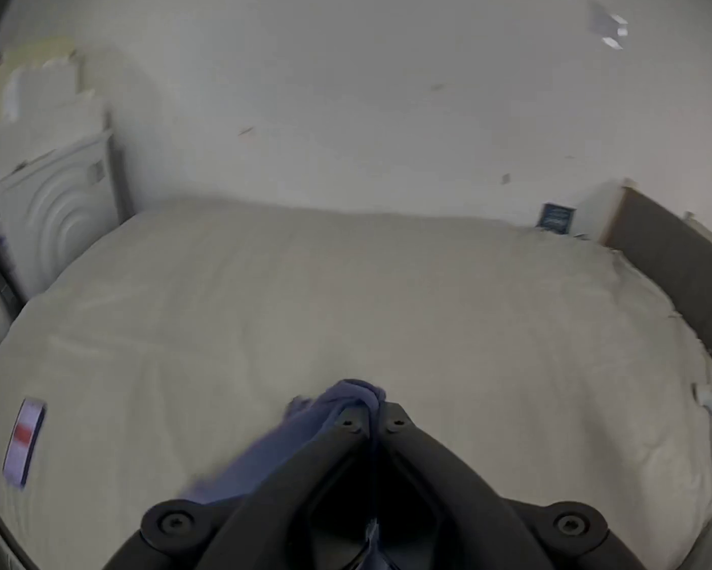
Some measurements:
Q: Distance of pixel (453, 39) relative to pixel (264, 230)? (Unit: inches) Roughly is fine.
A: ~35 inches.
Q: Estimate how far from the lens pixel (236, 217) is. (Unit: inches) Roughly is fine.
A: ~34 inches.
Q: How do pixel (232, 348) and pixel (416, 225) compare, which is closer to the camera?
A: Pixel (232, 348).
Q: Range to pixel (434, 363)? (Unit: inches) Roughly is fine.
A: ~18 inches.
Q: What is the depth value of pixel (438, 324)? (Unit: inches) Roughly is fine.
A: ~22 inches.
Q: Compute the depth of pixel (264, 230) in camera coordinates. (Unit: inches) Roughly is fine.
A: ~32 inches.
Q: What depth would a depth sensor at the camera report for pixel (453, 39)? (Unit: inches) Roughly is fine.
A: ~27 inches.
